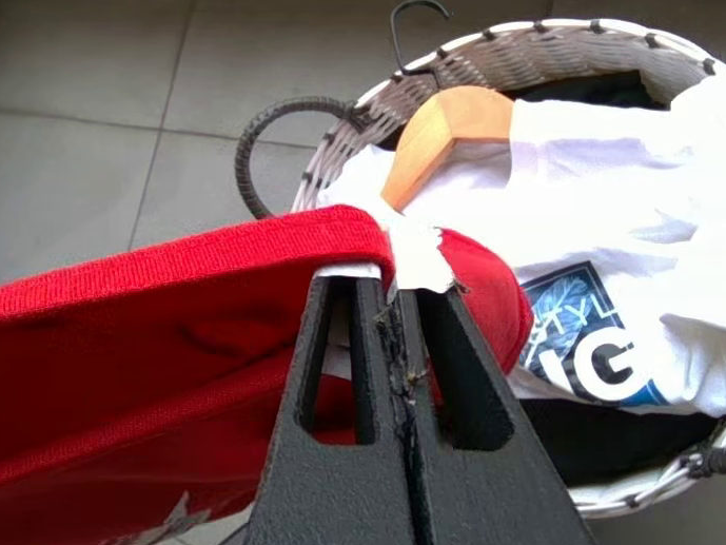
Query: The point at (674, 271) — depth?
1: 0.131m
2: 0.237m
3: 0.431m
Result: 3
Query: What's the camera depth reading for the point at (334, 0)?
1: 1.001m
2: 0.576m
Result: 1
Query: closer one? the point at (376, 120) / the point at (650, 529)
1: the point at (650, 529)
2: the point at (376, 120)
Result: 2
